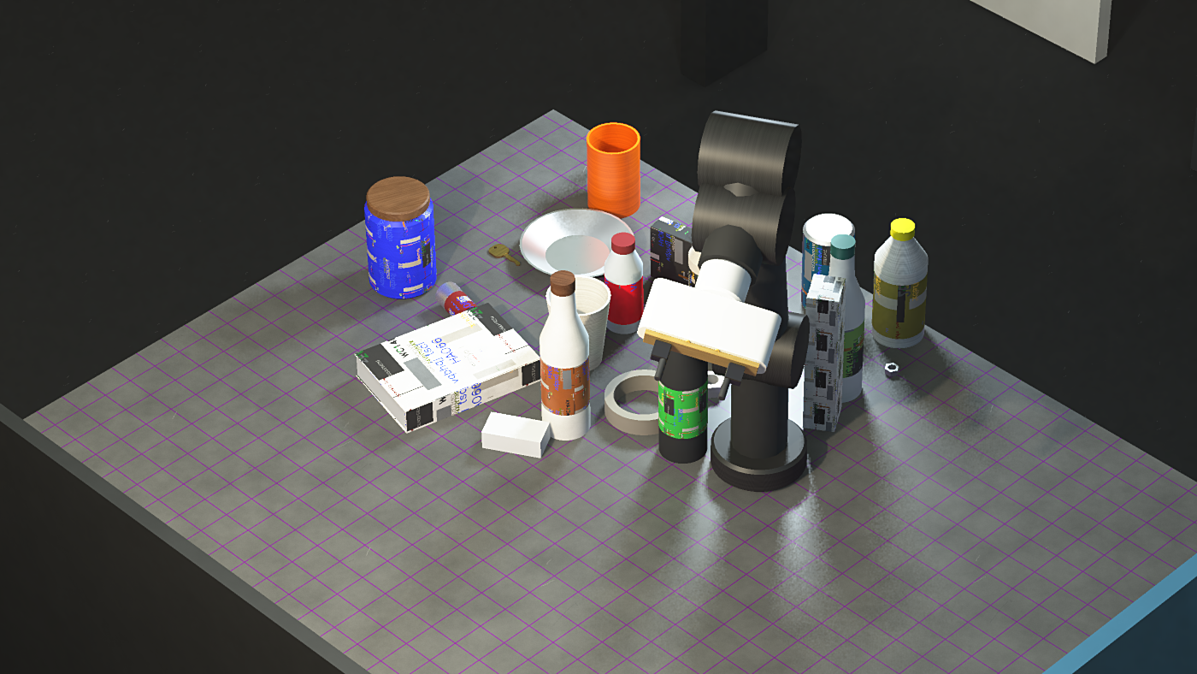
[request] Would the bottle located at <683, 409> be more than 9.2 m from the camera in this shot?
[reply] No
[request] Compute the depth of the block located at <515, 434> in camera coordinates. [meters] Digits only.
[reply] 4.54
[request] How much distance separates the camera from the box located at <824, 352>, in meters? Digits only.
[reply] 4.50
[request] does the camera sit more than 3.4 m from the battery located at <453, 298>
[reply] Yes
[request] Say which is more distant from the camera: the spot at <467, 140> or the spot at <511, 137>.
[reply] spot at <467, 140>
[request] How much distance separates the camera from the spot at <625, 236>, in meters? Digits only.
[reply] 4.67
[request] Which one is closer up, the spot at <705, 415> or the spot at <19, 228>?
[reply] spot at <705, 415>
